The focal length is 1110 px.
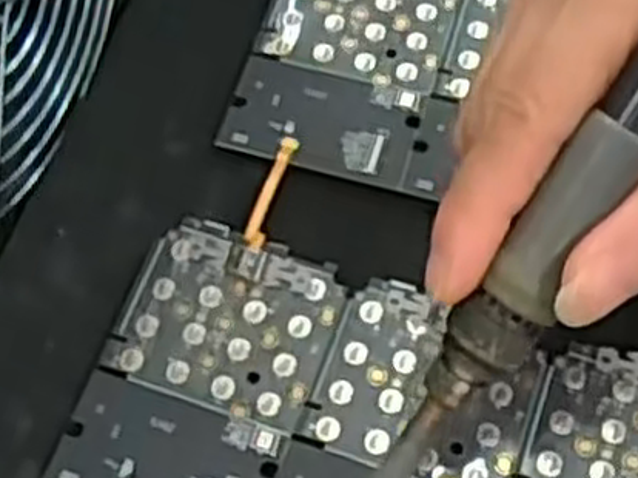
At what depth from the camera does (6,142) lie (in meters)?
0.302

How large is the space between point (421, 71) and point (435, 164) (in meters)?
0.030

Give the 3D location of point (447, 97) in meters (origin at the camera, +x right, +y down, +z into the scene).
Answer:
(0.038, -0.042, 0.323)

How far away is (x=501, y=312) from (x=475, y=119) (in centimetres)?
4.4

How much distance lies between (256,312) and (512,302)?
8.8cm

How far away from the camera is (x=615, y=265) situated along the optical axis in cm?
22.3

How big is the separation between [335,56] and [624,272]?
0.450 feet

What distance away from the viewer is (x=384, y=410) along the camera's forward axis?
288 millimetres

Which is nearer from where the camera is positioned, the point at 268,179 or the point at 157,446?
the point at 157,446

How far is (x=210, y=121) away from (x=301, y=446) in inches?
4.00

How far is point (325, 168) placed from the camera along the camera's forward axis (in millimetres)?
318

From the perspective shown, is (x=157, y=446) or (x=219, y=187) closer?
(x=157, y=446)

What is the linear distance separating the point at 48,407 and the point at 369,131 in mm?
117

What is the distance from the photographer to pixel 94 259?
31.5cm

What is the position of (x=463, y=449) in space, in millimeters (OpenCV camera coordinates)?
(37, 53, 282)

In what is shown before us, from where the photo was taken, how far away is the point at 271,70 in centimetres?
33.1

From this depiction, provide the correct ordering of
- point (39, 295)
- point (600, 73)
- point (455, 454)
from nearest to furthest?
point (600, 73) < point (455, 454) < point (39, 295)

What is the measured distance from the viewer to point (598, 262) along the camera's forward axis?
22.3 centimetres

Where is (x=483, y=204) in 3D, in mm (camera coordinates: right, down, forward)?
(35, -7, 232)

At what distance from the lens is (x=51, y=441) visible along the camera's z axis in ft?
0.959

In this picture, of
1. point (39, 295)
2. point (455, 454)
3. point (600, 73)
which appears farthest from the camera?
point (39, 295)

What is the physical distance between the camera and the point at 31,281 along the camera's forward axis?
0.316m

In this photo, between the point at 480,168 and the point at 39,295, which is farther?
the point at 39,295
